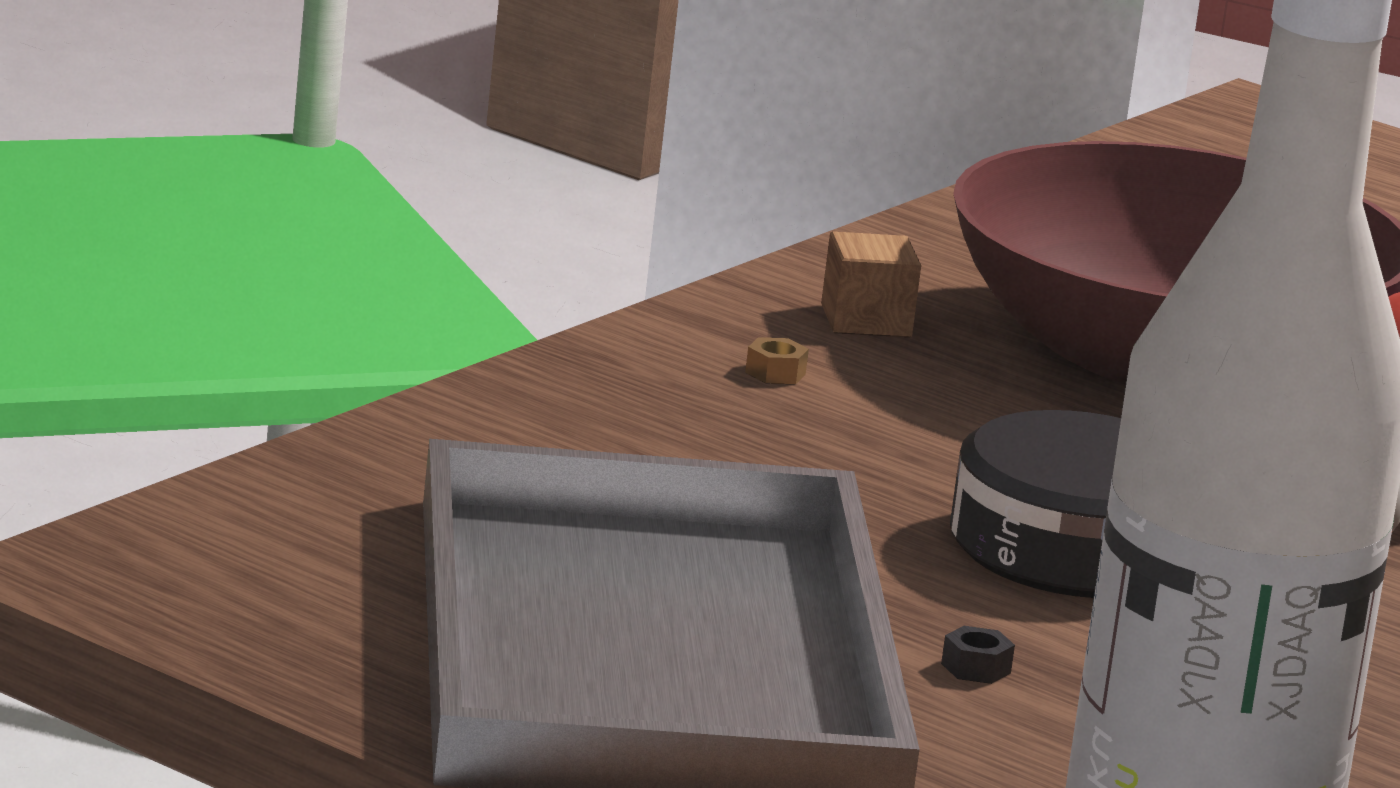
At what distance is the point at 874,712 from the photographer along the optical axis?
158.8cm

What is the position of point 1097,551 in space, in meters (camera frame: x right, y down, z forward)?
(0.129, 0.051, 1.700)

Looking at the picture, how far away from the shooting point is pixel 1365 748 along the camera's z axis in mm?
1624

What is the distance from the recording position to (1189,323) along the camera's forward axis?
1.368m

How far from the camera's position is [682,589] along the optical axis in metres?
1.673

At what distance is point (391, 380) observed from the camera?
9.957 ft

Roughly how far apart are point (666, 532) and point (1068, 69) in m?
1.985

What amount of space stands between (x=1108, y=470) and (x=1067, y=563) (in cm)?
3.9

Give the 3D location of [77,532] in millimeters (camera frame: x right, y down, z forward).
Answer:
(-199, 44, 1670)

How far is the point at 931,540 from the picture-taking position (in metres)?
1.741

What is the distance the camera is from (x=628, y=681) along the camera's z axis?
1603mm

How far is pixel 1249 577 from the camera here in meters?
1.370

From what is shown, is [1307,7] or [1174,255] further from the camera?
[1174,255]

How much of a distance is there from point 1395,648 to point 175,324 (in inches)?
58.12

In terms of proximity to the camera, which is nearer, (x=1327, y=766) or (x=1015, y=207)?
(x=1327, y=766)

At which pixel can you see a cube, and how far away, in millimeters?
(871,284), 1906 millimeters

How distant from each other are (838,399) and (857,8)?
1.927m

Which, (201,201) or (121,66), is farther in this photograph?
(121,66)
